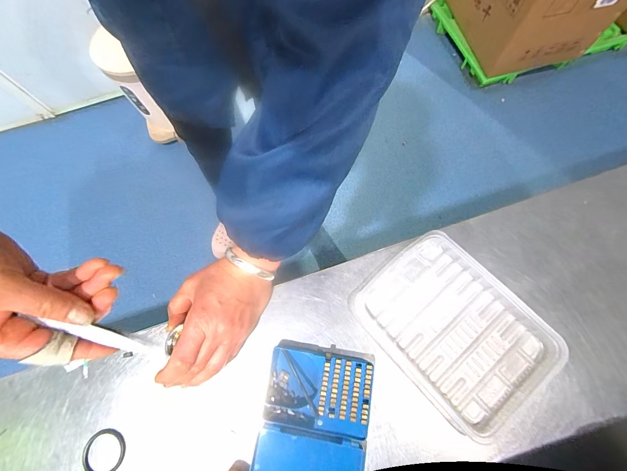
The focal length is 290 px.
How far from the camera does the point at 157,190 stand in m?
1.200

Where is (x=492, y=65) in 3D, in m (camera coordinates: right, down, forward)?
(0.756, -0.718, 1.226)

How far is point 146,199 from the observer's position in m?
1.189

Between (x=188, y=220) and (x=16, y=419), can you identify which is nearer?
(x=16, y=419)

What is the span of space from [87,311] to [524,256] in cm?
45.3

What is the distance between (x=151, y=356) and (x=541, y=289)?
0.464m

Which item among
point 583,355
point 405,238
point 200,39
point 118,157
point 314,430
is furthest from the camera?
point 118,157

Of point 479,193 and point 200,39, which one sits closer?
point 200,39

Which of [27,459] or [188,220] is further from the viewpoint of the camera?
[188,220]

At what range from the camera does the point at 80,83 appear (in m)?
1.208

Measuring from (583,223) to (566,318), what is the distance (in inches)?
4.93

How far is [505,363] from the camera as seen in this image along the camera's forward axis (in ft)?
1.034

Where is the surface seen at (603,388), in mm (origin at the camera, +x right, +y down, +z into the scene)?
(316, 166, 316)

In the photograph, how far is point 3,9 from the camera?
1018 millimetres

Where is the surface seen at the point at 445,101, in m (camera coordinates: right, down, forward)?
(0.575, -0.584, 1.266)

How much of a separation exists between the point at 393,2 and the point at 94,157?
1476mm

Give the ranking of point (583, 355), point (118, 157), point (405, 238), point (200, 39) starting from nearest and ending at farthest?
point (583, 355) → point (200, 39) → point (405, 238) → point (118, 157)

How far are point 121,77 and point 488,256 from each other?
120.7 centimetres

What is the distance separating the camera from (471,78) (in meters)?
1.304

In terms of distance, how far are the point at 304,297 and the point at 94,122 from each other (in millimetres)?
1417

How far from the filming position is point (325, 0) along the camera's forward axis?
15.6 centimetres

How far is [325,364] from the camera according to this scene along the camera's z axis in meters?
0.296

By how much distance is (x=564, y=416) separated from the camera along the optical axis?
0.999 ft
